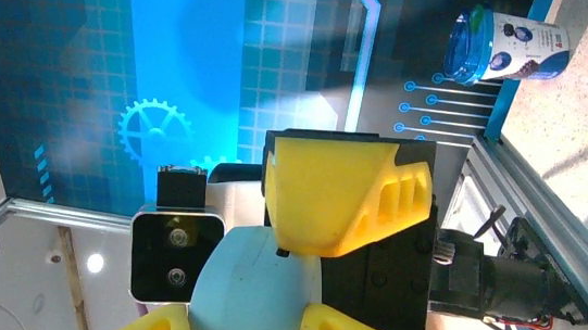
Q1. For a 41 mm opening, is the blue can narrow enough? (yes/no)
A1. No.

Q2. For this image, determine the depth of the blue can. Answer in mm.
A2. 477 mm.

